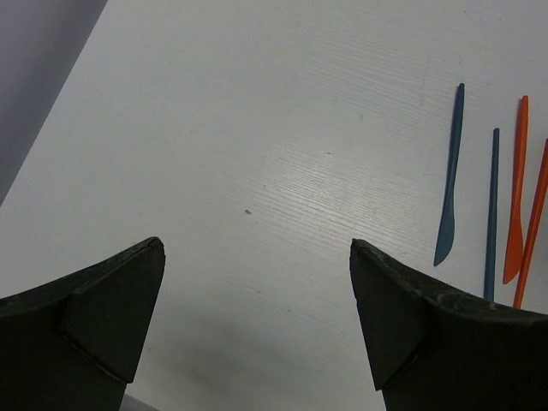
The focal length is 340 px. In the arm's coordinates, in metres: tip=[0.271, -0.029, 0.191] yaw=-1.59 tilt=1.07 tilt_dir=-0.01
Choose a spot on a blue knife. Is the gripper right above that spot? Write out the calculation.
Blue knife: at (449, 180)
Going straight down, the gripper lands at: (267, 261)
Offset right in the picture ≈ 0.180 m
Offset up in the picture ≈ 0.077 m
Picture right, in the arm's axes = (cos(yaw), sin(yaw)) = (cos(-1.59), sin(-1.59)) = (-0.019, -1.000)
Picture up, in the arm's axes = (-sin(yaw), cos(yaw)) = (1.000, -0.019)
Move = offset right · picture right + offset up · picture up = 0.180 · (-0.019, -1.000) + 0.077 · (1.000, -0.019) = (0.074, -0.181) m
Target = tip + move = (0.271, -0.029) + (0.074, -0.181) = (0.345, -0.210) m
Distance to move = √(0.074² + (-0.181)²) = 0.196 m
Lined up (within 0.02 m)? 0.196 ≥ 0.02, so no
